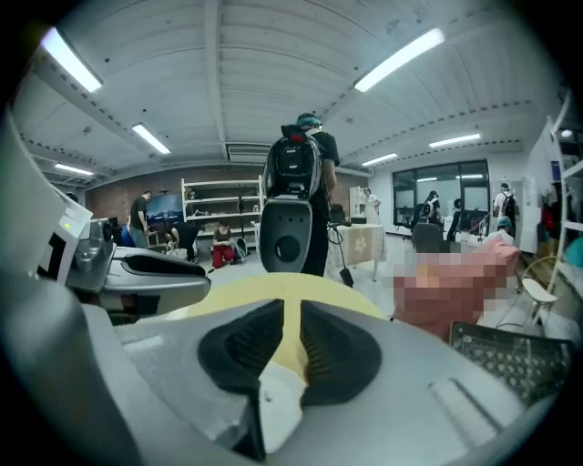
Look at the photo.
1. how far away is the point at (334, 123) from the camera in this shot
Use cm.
240.9
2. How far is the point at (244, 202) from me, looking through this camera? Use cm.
366.9
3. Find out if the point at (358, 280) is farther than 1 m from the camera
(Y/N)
Y
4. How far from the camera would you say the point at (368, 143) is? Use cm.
318.0
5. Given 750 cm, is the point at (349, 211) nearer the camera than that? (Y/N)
Y
